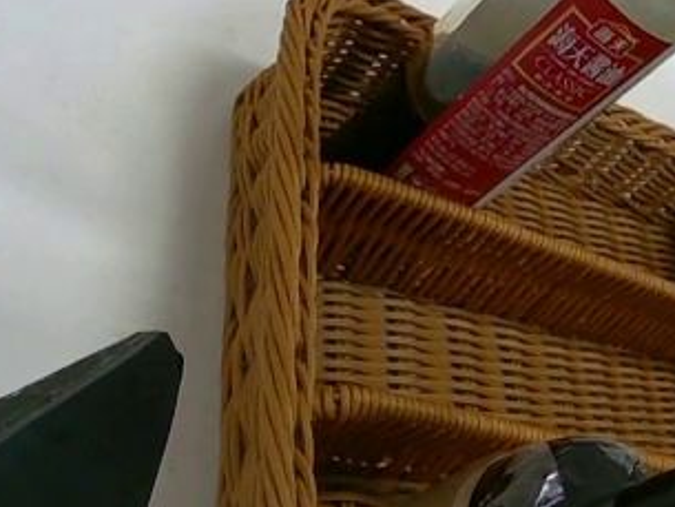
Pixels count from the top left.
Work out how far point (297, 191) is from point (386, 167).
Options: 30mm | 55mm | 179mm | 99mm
55mm
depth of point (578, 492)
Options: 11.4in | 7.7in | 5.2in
7.7in
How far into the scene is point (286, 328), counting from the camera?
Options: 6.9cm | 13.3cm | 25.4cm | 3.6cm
25.4cm
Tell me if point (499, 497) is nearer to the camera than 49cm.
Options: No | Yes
Yes
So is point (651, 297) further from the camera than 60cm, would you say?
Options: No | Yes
No
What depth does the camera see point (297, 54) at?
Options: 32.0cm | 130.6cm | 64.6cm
32.0cm
